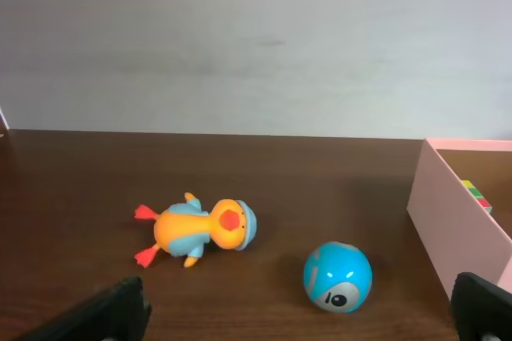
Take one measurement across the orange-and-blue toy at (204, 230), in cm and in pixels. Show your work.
Real size: about 10.0 cm
Edges: (154, 230), (256, 230)
Apparent size = 256 - 154 = 102 px
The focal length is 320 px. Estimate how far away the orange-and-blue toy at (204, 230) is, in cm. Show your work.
Depth = focal length * real size / apparent size = 320 * 10.0 / 102 = 31.4 cm
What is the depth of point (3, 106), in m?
0.592
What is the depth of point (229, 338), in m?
0.260
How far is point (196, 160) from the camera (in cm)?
52.6
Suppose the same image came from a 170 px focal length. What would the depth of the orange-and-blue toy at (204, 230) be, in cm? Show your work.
Depth = focal length * real size / apparent size = 170 * 10.0 / 102 = 16.7 cm
